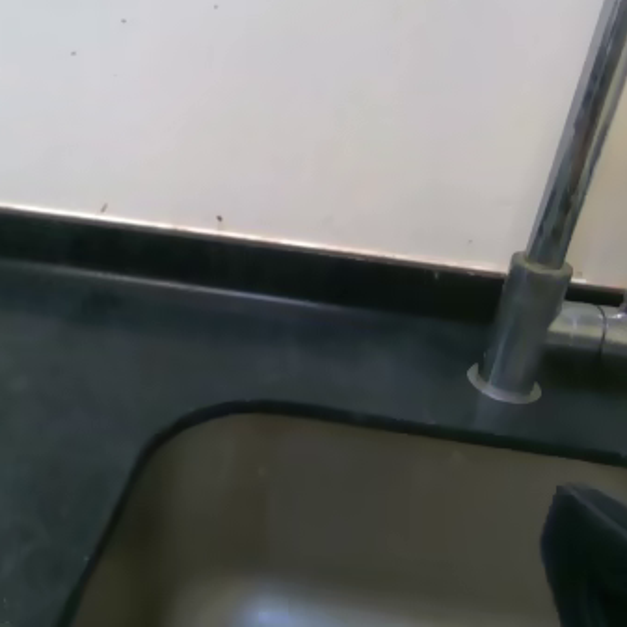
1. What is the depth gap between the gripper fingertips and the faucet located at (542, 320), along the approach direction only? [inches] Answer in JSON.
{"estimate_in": 10.2}
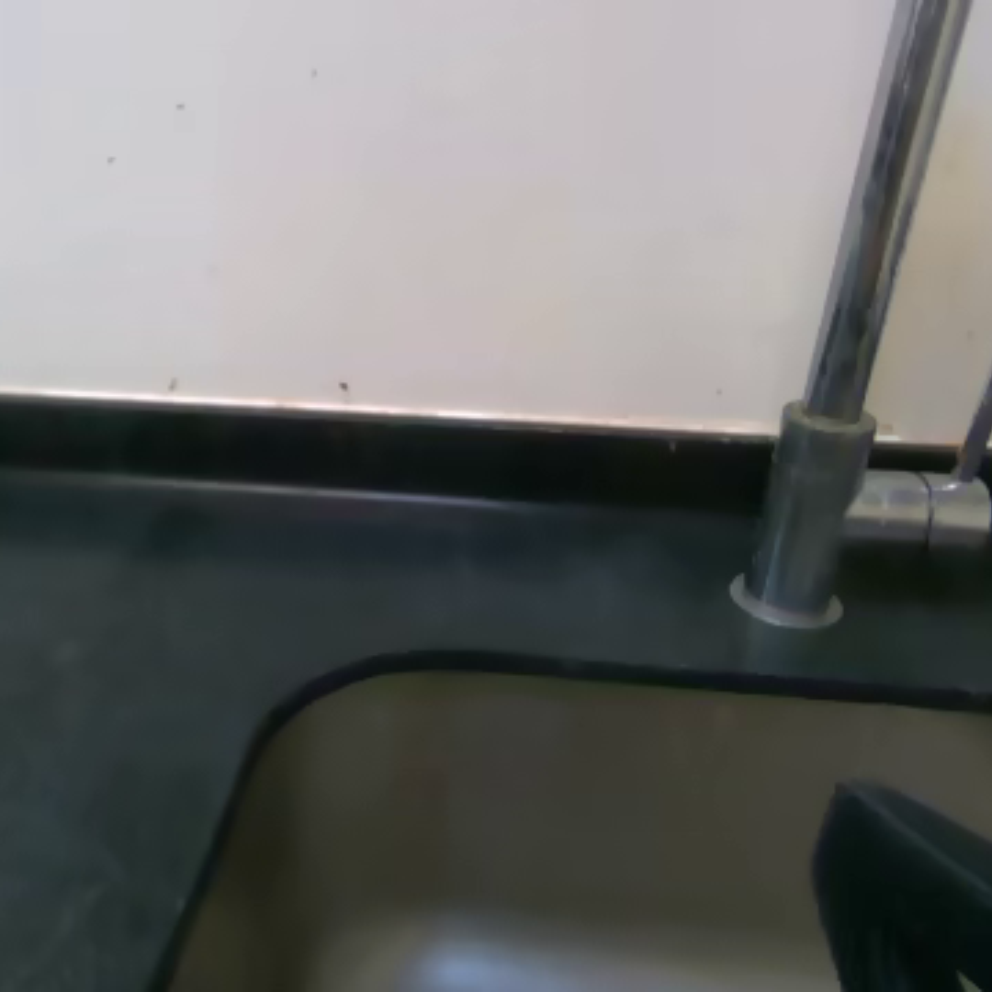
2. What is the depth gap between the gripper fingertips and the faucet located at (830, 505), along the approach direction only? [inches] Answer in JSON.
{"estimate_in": 10.3}
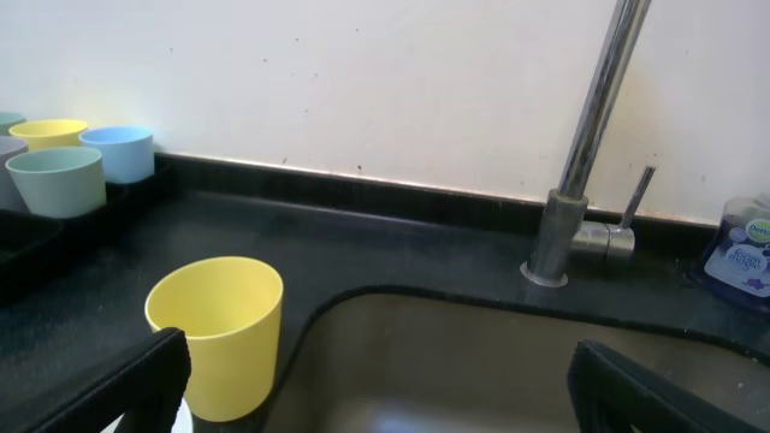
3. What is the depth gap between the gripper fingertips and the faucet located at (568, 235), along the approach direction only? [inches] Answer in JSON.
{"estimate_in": 10.2}
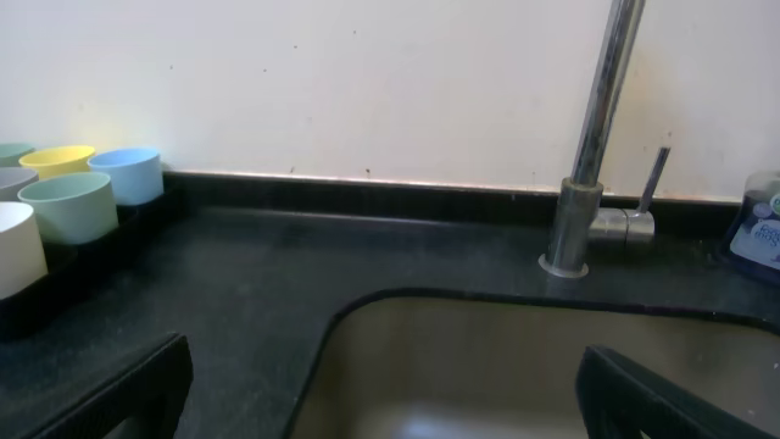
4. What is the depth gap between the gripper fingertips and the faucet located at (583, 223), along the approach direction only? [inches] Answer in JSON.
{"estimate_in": 10.3}
